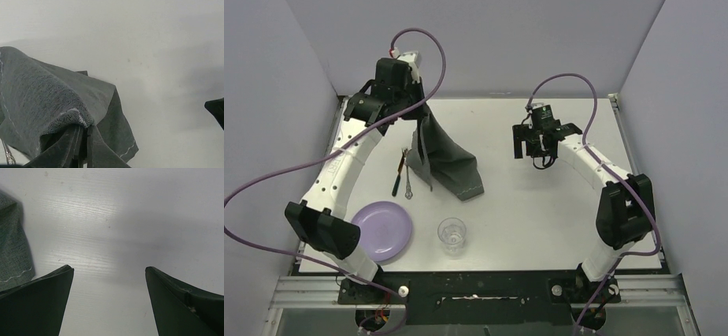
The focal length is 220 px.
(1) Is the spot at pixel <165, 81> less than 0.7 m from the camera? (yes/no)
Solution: Yes.
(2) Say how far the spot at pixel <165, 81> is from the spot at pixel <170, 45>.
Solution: ~0.087 m.
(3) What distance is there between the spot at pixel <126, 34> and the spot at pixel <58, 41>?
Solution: ~0.151 m.
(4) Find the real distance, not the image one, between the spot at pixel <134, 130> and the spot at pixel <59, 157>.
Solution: ~0.406 m.
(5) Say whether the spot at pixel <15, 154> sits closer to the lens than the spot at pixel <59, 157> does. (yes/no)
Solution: No.
